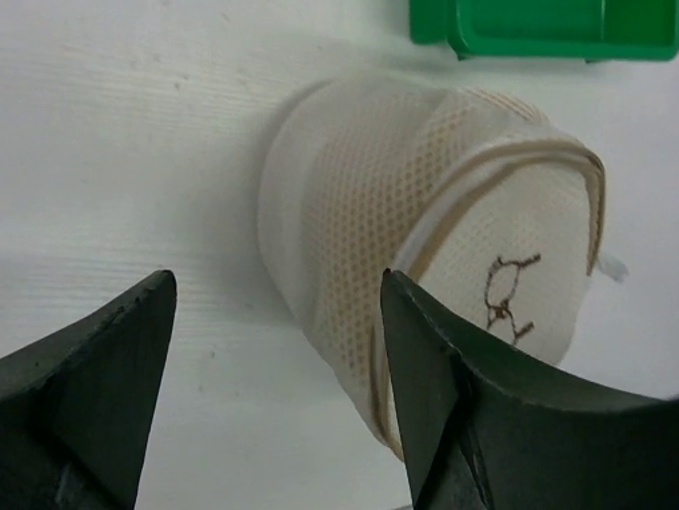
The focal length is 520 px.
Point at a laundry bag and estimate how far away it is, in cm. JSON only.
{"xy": [440, 183], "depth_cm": 20.7}
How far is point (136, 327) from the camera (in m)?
0.111
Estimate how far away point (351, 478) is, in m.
0.375
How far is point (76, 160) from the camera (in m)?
0.267
